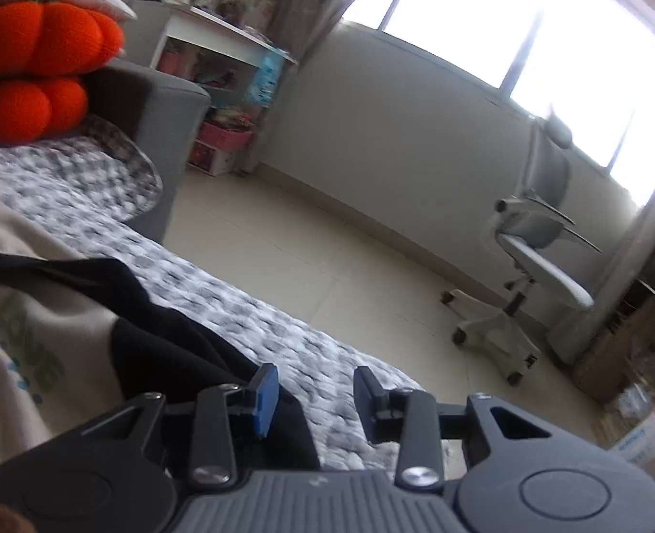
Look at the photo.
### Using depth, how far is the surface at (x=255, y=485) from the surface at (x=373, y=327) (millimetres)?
About 1206 millimetres.

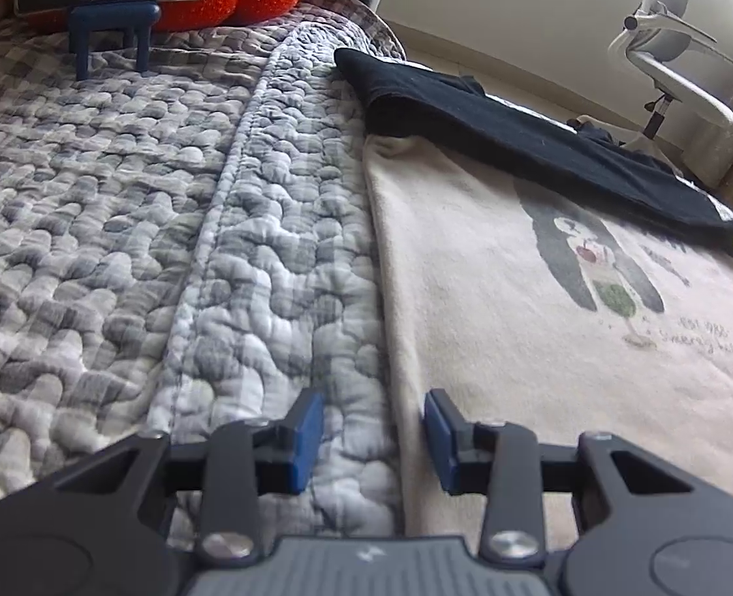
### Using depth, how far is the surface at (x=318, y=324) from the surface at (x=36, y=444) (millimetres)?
About 116 millimetres.

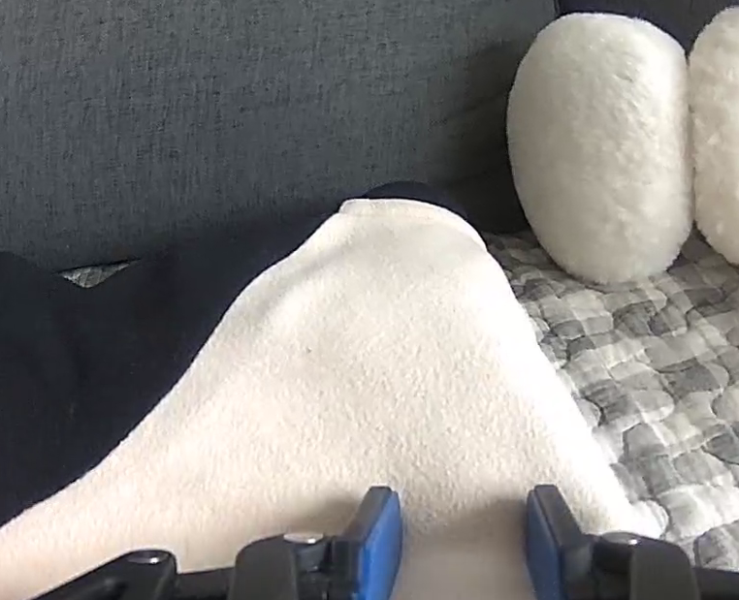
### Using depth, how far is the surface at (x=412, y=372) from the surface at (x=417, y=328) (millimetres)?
About 16 millimetres.

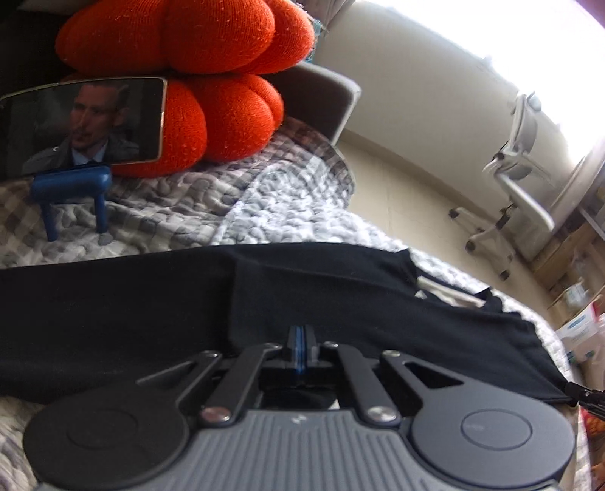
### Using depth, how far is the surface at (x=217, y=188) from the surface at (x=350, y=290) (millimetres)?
About 173 millimetres.

